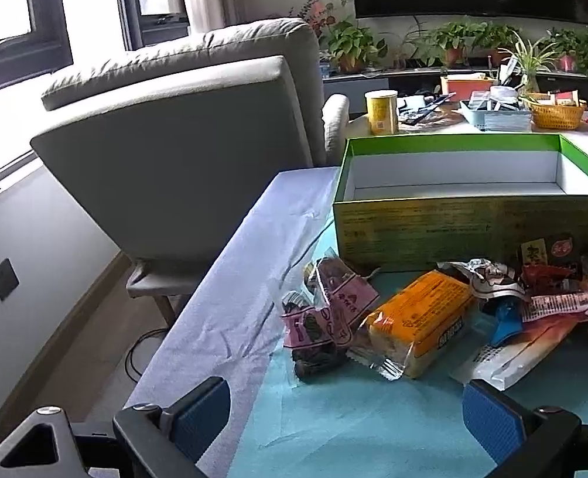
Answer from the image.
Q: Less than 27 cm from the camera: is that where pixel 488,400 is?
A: Yes.
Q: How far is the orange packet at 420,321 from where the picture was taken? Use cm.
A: ~26.2 cm.
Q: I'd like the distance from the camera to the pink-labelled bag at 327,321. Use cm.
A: ~28.2 cm.
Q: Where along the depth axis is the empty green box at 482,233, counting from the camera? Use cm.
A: ~34.6 cm.
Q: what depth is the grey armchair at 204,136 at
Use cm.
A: ~77.6 cm.
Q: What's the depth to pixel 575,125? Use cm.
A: ~104.4 cm.
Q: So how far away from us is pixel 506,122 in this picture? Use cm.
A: ~104.8 cm.
